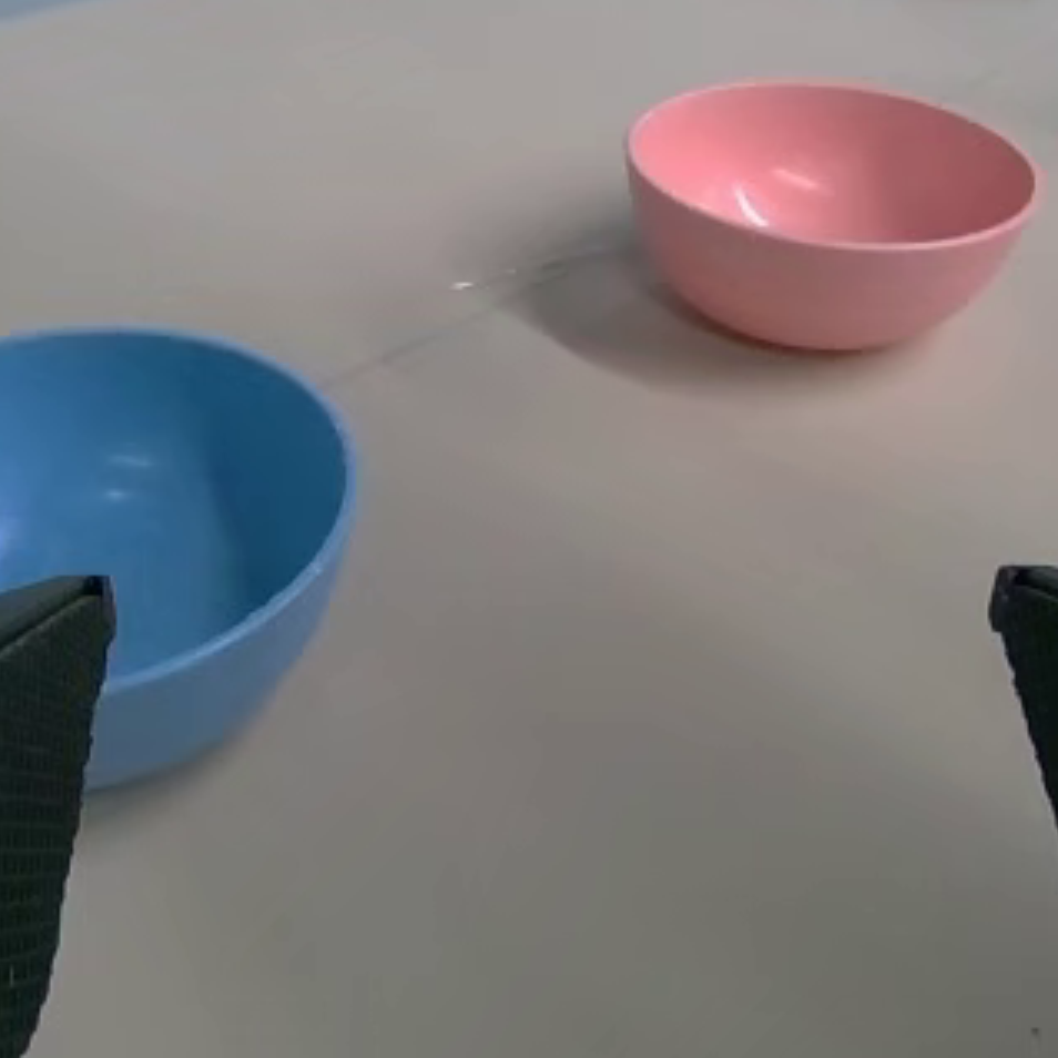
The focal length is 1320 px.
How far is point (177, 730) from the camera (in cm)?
26.4
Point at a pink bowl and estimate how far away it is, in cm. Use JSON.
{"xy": [876, 221], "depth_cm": 47.2}
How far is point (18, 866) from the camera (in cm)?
8.1
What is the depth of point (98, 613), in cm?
10.2
